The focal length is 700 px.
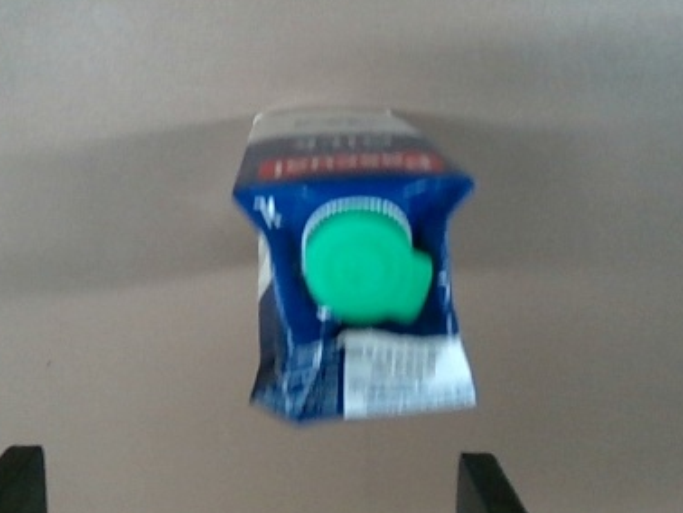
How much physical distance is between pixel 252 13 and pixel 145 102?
7.4 cm

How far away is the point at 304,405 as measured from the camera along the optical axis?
216 millimetres

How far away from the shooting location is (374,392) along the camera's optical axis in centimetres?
21.5

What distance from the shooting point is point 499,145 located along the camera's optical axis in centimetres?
39.3

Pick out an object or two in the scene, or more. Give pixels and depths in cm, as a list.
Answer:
- carton (358, 268): 20.6 cm

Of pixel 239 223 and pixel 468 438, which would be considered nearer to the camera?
pixel 239 223

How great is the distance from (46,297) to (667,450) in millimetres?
398

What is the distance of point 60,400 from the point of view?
416 millimetres

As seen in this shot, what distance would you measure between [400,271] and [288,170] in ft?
0.168

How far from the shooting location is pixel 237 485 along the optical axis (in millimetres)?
445

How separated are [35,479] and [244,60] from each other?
0.269 metres

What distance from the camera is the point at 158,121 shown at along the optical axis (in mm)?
371

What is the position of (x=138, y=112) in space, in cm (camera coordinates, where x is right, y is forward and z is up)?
(-11.0, 36.9, 7.8)

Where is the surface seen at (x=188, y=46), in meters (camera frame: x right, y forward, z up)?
(-0.081, 0.361, 0.111)

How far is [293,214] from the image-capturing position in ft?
0.685

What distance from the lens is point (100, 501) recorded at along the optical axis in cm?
44.0

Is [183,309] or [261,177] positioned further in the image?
[183,309]

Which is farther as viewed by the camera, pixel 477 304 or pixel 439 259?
pixel 477 304
